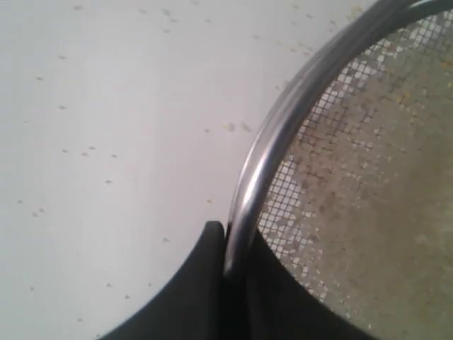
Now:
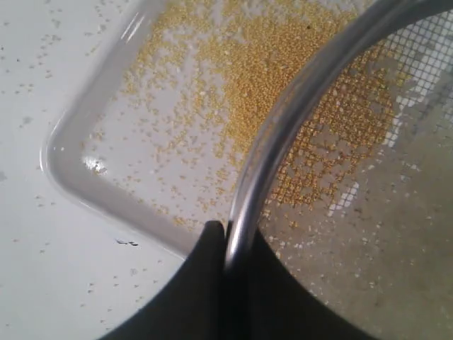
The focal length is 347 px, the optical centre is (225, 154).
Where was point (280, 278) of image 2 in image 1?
on the gripper
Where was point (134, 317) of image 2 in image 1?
on the gripper
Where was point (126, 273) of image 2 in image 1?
hidden
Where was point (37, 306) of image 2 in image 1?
hidden
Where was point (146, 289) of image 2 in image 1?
hidden
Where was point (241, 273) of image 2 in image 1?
on the gripper
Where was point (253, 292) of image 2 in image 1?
on the gripper
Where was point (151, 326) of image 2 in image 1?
on the gripper
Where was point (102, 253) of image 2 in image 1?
hidden
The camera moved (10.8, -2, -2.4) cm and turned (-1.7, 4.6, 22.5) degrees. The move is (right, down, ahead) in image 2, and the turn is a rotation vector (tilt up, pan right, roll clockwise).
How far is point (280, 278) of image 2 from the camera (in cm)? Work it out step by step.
Same point in image 1: it moves with the camera, so can't triangulate
Depth by eye ≈ 8.1 cm
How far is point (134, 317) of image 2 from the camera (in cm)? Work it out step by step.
Same point in image 1: it moves with the camera, so can't triangulate
Depth by eye ≈ 6.7 cm
